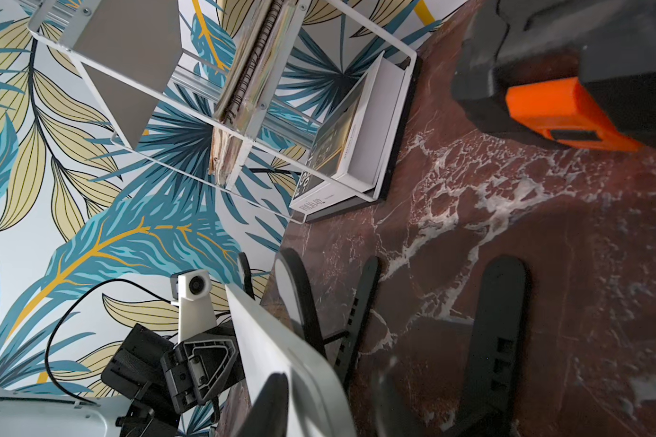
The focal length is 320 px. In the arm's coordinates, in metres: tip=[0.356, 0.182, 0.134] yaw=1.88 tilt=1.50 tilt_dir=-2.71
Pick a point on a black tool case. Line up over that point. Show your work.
Black tool case: pixel (642, 11)
Going straight down, the gripper lands at: (329, 388)
Offset right in the picture ≈ 0.123 m
Offset up in the picture ≈ 0.064 m
Picture right, in the arm's axes = (cos(yaw), sin(yaw)) = (cos(1.88), sin(1.88)) = (-0.304, 0.953)
Picture up, in the arm's axes = (-sin(yaw), cos(yaw)) = (-0.953, -0.304)
Move = offset right × picture right + offset up × picture up = 0.123 × (-0.304, 0.953) + 0.064 × (-0.953, -0.304) = (-0.098, 0.098) m
Target = tip + move = (0.356, 0.182) + (-0.098, 0.098) = (0.258, 0.280) m
Length of the move = √((-0.098)² + 0.098²) = 0.139 m
Lined up before moving (within 0.02 m)? 0.139 ≥ 0.02, so no
